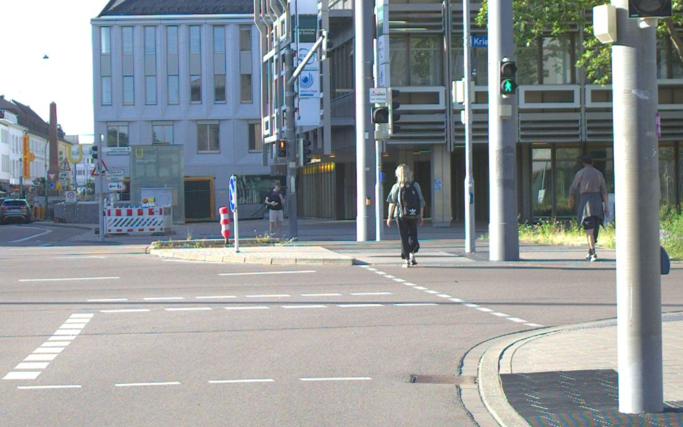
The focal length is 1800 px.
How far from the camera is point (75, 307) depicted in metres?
21.1

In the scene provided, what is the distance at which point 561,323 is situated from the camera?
62.7 ft

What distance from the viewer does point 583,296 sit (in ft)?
75.0

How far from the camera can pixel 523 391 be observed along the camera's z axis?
513 inches

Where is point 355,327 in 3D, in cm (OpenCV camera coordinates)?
(15, 115, 1842)

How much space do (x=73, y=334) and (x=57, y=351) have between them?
6.28 feet

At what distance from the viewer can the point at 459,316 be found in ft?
64.7

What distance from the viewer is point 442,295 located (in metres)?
23.0

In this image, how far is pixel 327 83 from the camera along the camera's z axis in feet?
219

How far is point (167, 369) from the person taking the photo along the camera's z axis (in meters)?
14.4

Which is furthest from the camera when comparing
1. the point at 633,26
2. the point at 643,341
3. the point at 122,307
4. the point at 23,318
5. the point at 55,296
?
the point at 633,26

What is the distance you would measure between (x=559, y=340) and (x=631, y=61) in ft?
190

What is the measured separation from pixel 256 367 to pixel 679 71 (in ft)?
185

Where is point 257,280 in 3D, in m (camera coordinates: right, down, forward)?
(-1.19, 0.95, 25.60)

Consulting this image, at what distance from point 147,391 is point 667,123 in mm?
55794

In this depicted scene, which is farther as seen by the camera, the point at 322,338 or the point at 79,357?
the point at 322,338

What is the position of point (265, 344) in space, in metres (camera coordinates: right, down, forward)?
(-0.70, 1.18, 16.49)

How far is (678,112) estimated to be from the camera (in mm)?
67016

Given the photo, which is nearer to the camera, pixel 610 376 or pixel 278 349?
pixel 610 376

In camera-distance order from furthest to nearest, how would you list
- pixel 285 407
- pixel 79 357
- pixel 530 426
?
pixel 79 357 > pixel 285 407 > pixel 530 426

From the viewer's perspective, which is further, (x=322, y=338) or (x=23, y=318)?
(x=23, y=318)

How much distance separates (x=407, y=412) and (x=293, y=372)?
96.3 inches

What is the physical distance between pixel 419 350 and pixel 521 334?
81.1 inches
